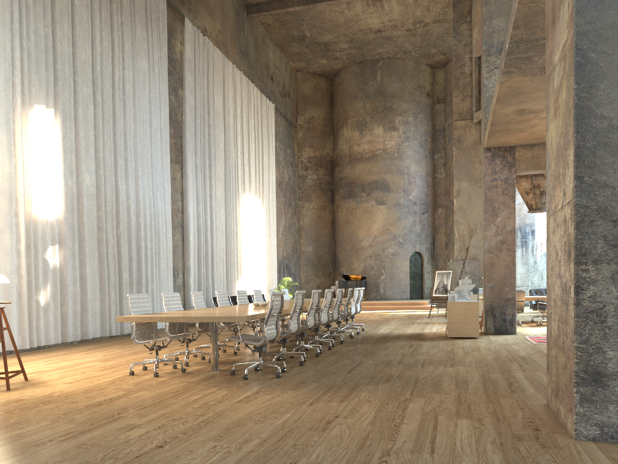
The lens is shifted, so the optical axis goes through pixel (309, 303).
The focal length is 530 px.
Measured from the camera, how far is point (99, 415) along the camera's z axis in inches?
179

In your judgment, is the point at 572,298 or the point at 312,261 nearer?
the point at 572,298

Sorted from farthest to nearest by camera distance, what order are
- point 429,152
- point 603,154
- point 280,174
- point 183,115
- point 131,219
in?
point 429,152
point 280,174
point 183,115
point 131,219
point 603,154

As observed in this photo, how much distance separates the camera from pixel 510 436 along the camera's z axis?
3.73 metres

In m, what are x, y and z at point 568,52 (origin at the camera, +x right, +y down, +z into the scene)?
(1.81, -1.75, 3.70)

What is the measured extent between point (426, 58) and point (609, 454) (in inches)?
985

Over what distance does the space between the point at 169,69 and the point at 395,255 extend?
13740mm

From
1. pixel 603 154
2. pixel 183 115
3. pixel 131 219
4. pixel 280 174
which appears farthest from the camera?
pixel 280 174

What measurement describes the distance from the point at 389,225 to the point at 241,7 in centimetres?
1097

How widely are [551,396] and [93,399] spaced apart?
4239 millimetres

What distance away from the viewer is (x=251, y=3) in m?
19.6

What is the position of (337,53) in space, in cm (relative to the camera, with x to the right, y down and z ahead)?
(127, -1131, 2400)

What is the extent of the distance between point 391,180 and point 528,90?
17.3 metres

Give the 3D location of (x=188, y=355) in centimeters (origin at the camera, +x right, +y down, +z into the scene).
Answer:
(-174, 75, 768)

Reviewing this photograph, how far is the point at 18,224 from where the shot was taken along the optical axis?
9123 millimetres

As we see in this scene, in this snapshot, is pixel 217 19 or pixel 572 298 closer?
pixel 572 298

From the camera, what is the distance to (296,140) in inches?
1016

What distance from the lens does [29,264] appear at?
931cm

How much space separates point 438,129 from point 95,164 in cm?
1919

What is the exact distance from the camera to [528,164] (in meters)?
10.7

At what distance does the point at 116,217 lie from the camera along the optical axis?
11.8 meters

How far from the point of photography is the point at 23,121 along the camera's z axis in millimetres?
9235
